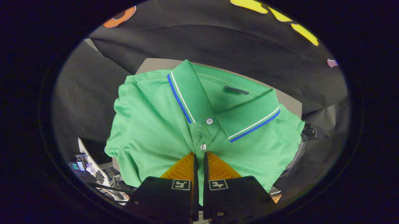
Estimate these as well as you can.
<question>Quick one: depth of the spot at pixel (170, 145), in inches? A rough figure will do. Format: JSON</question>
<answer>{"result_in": 6}</answer>
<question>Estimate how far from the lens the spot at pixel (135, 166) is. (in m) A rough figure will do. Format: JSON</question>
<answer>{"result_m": 0.14}</answer>
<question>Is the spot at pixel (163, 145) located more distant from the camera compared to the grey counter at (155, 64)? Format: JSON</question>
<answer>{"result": false}</answer>
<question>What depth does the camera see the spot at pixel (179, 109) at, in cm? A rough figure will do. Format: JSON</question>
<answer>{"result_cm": 15}</answer>
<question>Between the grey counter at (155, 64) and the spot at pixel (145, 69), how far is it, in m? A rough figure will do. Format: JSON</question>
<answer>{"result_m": 0.03}</answer>
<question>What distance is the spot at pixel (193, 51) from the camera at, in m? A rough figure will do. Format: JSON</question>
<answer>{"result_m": 0.52}</answer>
